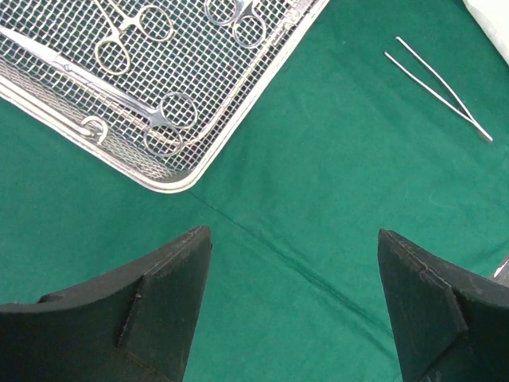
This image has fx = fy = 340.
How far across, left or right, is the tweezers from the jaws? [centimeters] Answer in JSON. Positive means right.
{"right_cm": 16.1}
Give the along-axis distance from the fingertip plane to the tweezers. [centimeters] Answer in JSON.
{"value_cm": 18.2}
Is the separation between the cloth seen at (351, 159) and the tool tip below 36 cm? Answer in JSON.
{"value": true}
